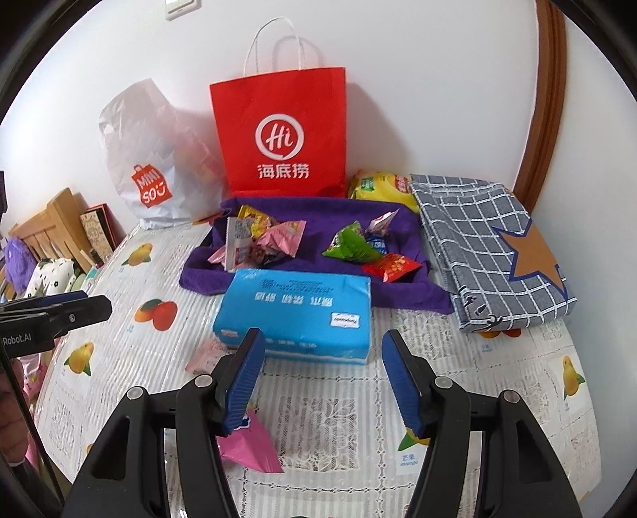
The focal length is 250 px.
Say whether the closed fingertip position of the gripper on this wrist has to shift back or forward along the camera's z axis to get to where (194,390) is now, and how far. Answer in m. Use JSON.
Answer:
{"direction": "back", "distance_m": 0.063}

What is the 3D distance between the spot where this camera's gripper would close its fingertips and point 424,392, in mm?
68

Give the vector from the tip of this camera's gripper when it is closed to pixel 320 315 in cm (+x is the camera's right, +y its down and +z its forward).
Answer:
(-0.4, 0.5, 9.8)

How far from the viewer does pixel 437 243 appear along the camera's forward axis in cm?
32.7

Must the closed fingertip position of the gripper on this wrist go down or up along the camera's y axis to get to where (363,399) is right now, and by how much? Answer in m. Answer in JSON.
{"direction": "down", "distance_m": 0.092}

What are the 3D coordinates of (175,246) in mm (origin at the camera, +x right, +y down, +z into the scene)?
(-282, -48, 405)

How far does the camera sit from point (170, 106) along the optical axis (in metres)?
0.32

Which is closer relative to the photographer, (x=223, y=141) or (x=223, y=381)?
(x=223, y=381)

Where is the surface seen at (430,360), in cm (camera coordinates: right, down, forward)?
(12.0, 10.1, 24.6)

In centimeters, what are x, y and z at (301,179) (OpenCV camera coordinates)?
(-3.8, -16.4, 41.5)

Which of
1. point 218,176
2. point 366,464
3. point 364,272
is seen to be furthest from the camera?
point 218,176

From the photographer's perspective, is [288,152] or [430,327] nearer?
[430,327]

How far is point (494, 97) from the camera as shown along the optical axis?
1.085 ft

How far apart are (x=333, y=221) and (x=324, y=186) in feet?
0.22

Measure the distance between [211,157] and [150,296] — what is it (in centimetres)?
30.0

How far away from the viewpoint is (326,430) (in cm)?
19.8

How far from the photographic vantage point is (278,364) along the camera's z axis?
9.88 inches

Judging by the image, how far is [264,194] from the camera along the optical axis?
444mm

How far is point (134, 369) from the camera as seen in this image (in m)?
0.23

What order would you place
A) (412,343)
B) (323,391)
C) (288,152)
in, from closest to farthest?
(323,391) → (412,343) → (288,152)

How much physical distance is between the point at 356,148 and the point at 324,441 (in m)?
0.51

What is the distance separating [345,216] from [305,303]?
0.24m

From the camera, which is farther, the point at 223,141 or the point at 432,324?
the point at 223,141

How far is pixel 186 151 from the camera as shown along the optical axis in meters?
0.37

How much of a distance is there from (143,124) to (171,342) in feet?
1.18

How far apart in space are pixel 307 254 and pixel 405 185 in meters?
0.26

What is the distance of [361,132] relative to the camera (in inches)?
17.52
